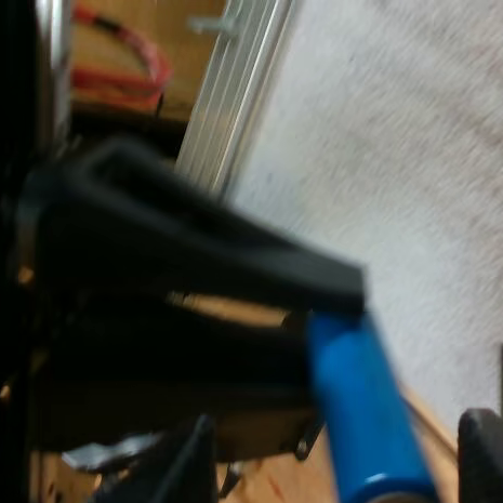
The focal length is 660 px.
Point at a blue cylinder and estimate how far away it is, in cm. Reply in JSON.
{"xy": [378, 460], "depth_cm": 11.0}
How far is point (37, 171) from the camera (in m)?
0.14
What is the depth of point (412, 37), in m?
0.41
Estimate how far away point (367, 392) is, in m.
0.13
